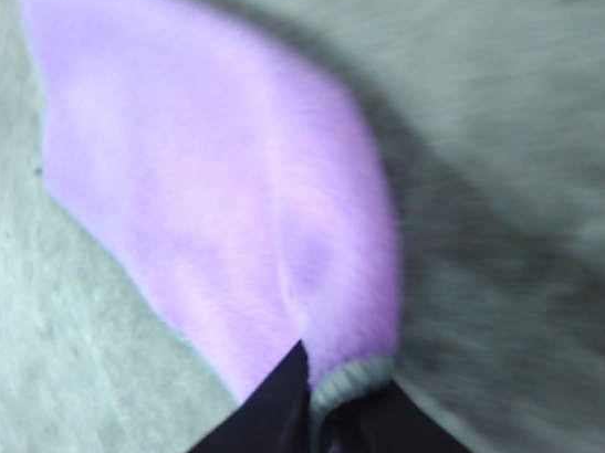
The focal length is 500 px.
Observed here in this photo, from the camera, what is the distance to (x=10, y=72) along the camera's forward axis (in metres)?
0.312

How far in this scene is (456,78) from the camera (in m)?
0.115

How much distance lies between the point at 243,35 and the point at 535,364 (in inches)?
4.66

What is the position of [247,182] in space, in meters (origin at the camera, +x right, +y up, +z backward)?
(-0.017, 0.013, -0.152)

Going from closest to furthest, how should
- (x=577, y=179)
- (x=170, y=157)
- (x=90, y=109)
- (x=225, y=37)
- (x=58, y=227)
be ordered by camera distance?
(x=577, y=179) → (x=225, y=37) → (x=170, y=157) → (x=90, y=109) → (x=58, y=227)

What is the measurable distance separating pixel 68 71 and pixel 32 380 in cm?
18.5

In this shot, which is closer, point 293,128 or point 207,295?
point 293,128

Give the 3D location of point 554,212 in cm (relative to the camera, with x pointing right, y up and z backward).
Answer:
(5.2, 0.3, -10.1)

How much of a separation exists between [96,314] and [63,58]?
0.379ft

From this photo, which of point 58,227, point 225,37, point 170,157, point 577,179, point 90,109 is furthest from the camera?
point 58,227

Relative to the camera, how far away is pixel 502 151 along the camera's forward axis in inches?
4.24

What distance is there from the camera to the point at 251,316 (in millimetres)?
151

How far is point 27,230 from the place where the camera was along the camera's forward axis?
0.299m

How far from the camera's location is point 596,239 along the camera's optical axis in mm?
96

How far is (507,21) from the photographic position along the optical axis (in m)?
0.107

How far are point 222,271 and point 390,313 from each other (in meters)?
0.069

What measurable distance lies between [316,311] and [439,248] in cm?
3.3

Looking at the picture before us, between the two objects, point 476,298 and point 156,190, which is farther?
point 156,190

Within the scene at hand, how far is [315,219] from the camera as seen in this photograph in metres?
0.124

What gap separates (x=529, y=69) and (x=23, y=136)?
28.6 cm

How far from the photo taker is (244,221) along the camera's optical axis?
0.154 metres

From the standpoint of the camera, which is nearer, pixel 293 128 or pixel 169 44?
pixel 293 128

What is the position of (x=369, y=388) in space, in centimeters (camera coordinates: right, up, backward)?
(1.3, -3.0, -9.2)
